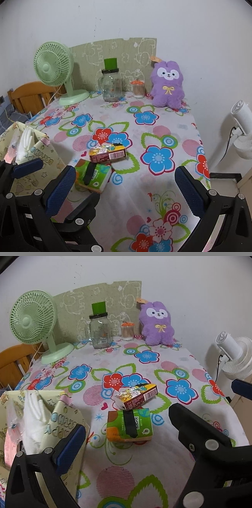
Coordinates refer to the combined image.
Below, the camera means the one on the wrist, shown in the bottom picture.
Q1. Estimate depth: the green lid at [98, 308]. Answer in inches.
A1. Maybe 13.2 in.

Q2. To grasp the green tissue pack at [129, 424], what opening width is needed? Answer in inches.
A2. Something like 2.8 in.

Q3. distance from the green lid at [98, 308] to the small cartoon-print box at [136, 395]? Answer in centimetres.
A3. About 35.6 cm apart.

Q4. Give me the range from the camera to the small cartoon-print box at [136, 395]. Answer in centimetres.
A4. Estimated at 20.3 cm.

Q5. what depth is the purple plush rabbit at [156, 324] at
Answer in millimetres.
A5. 406 mm from the camera.

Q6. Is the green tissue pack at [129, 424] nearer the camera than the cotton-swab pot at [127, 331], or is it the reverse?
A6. Closer: the green tissue pack

